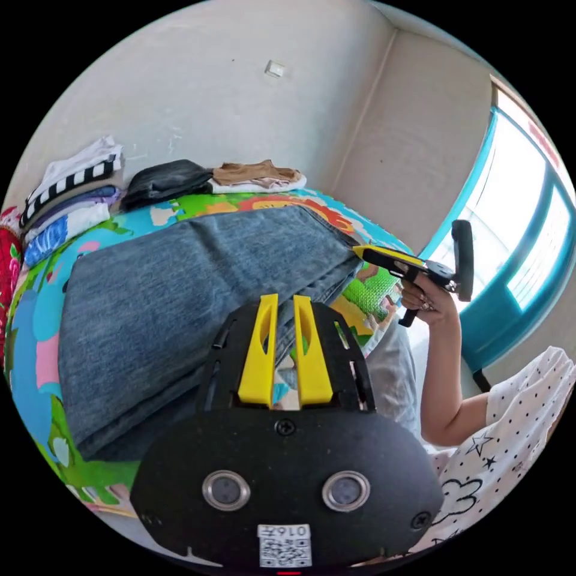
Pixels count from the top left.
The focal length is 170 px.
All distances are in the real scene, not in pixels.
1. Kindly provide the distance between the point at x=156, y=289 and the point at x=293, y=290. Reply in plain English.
The distance of the point at x=156, y=289 from the point at x=293, y=290 is about 0.202 meters.
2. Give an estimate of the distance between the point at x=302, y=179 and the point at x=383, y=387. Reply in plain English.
The distance of the point at x=302, y=179 from the point at x=383, y=387 is about 0.967 meters.
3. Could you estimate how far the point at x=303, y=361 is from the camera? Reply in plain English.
The image puts the point at x=303, y=361 at a depth of 0.075 meters.
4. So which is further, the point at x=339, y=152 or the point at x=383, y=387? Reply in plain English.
As for the point at x=339, y=152 and the point at x=383, y=387, the farther away is the point at x=339, y=152.
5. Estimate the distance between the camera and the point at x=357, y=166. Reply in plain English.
Along the camera's viewing axis, the point at x=357, y=166 is 1.402 meters out.
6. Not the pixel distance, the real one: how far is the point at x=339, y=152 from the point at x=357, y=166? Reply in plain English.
Measured in 3D, the distance from the point at x=339, y=152 to the point at x=357, y=166 is 0.243 meters.
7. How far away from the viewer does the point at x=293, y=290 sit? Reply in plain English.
The camera is separated from the point at x=293, y=290 by 0.248 meters.
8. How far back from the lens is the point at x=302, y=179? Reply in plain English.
The range from the camera to the point at x=302, y=179 is 0.775 meters.
